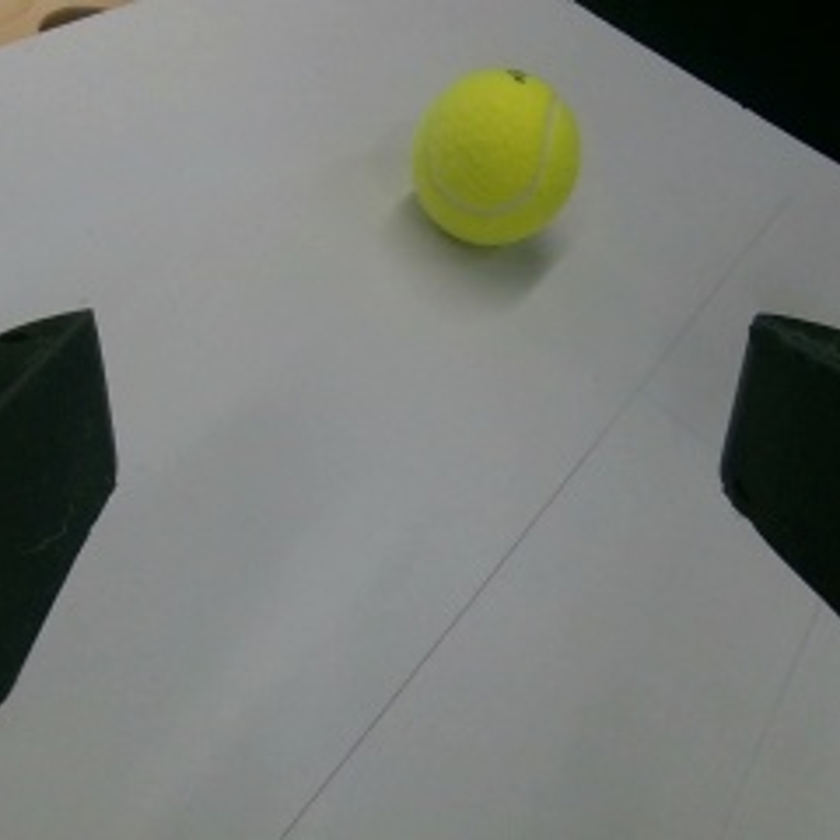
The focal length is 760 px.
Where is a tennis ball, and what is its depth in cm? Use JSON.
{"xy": [498, 155], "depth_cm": 27.6}
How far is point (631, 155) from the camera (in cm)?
39.1
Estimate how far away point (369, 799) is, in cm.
19.4
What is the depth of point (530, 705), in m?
0.217
